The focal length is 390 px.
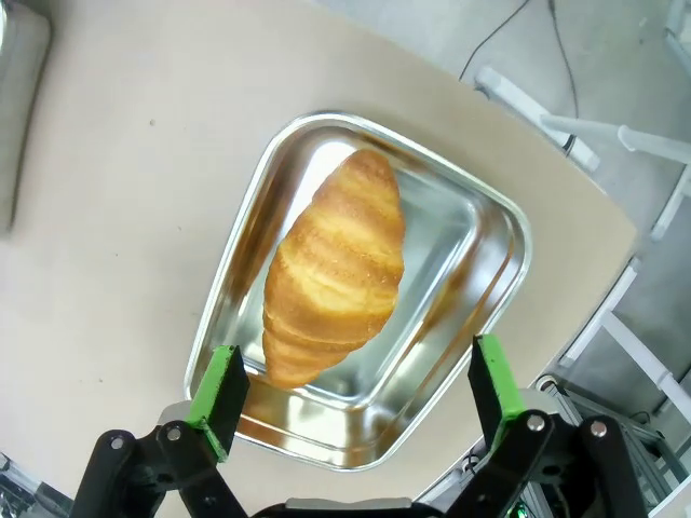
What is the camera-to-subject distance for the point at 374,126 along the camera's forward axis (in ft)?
0.47

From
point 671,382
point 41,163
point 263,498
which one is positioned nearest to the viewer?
point 41,163

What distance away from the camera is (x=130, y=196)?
208 mm

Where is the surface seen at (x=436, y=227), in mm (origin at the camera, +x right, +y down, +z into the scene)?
(51, -22, 214)

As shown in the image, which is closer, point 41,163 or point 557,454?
point 557,454

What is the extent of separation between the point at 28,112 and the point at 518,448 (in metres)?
0.30

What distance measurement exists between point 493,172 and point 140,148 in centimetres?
20.2

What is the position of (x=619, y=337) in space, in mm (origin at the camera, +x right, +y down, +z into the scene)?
(957, 246, 1114)

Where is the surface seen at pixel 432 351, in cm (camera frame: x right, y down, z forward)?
(5.0, 4.9, 21.8)

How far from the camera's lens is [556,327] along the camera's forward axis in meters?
0.24

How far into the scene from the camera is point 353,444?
232mm

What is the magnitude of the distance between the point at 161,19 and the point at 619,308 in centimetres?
161.5

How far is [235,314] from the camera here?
229 millimetres

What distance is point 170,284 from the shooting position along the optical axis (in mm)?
231

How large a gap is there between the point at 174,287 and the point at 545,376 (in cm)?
150.5

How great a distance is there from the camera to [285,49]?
0.18 metres

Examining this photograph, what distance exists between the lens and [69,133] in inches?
7.52

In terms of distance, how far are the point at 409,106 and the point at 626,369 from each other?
1796mm

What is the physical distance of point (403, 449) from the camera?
11.28 inches

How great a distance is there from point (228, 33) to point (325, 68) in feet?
0.18

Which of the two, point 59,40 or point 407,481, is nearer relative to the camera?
point 59,40

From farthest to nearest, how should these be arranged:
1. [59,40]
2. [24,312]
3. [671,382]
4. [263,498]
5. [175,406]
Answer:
[671,382] > [263,498] > [24,312] > [59,40] > [175,406]

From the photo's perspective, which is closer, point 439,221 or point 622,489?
point 622,489
